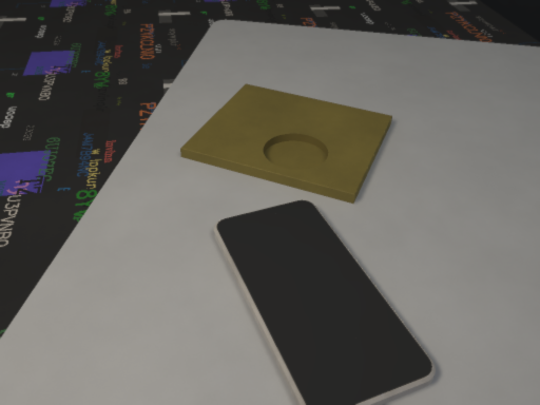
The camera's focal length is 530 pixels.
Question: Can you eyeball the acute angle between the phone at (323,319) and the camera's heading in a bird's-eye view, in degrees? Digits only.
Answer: 24

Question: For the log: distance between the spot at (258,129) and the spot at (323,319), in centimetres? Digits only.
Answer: 20.2

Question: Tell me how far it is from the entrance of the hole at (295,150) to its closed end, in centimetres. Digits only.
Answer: 0.7

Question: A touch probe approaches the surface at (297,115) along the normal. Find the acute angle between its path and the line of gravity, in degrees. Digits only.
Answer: 0

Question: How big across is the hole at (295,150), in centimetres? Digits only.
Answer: 5.2

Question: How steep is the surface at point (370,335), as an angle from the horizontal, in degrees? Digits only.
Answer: 0

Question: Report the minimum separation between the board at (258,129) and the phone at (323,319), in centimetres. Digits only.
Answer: 1.9

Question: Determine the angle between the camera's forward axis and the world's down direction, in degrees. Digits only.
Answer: 51

